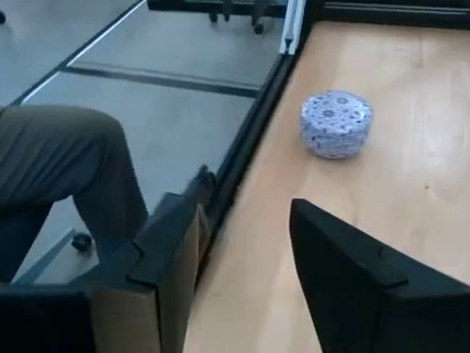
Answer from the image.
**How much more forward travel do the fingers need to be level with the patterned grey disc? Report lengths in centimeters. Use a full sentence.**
Moving straight along its axis, the tool tip reaches the level of the patterned grey disc after 20.4cm.

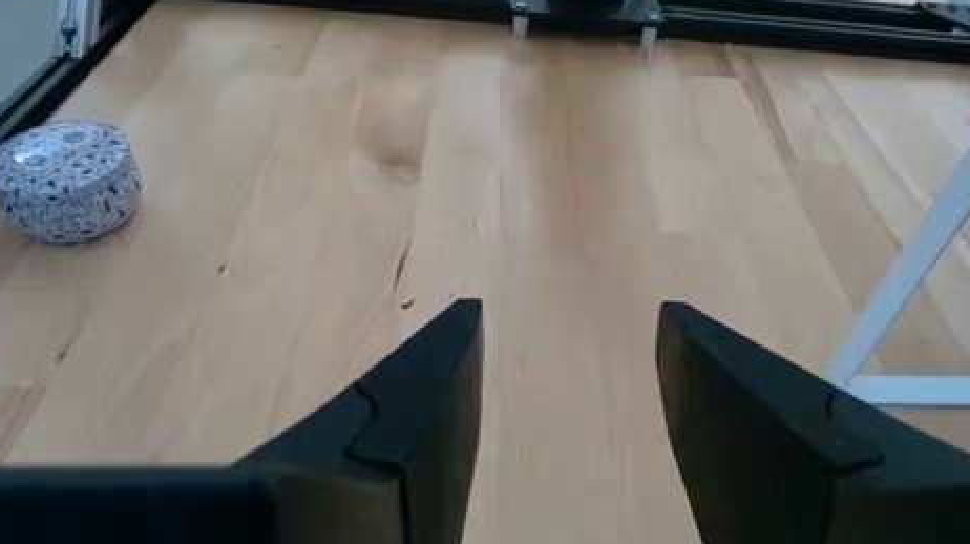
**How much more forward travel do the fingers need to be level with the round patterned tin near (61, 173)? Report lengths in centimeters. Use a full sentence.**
Moving straight along its axis, the tool tip reaches the level of the round patterned tin near (61, 173) after 21.0cm.

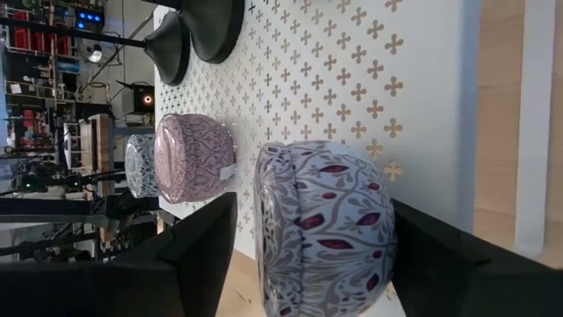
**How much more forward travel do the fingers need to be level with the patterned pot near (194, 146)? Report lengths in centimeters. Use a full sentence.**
Moving straight along its axis, the tool tip reaches the level of the patterned pot near (194, 146) after 7.0cm.

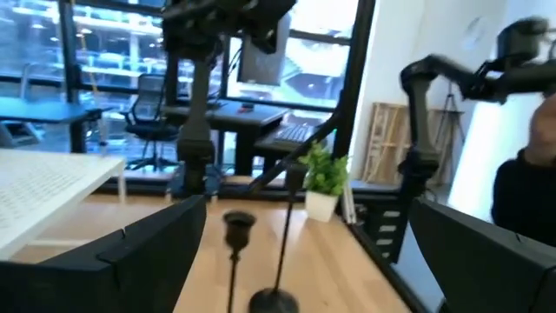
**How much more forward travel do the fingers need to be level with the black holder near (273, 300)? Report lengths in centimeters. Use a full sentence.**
Moving straight along its axis, the tool tip reaches the level of the black holder near (273, 300) after 19.4cm.

